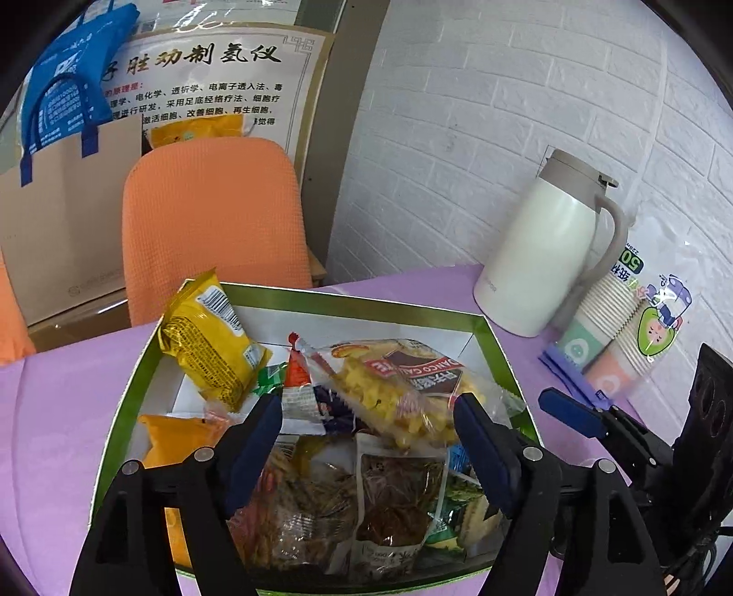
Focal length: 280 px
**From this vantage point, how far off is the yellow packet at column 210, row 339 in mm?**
167

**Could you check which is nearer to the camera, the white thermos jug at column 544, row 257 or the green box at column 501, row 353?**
green box

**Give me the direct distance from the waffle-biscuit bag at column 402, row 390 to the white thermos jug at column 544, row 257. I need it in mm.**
266

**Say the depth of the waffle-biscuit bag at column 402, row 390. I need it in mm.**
145

